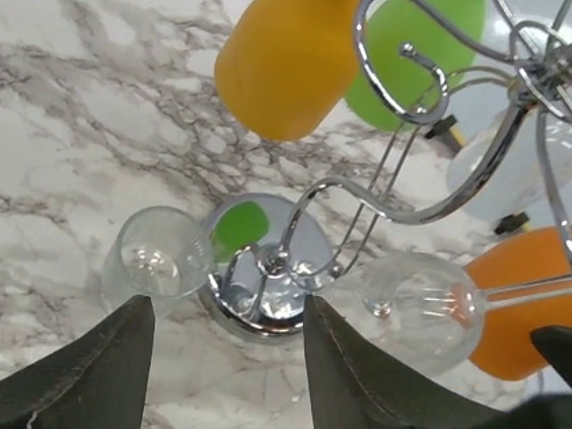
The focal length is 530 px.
What's the as-the-crow-flies distance from the point at (243, 399) to the point at (283, 319) in centimetres?
Approximately 7.9 cm

How much distance lies between the point at (444, 412) and the point at (416, 413), point to point in centimetres?
Approximately 0.4 cm

Depth estimate for the point at (283, 319), please. Report lengths in centimetres.
Approximately 48.6 cm

How far off is the point at (124, 128) from whoever took this picture in centimetres?
Approximately 50.5 cm

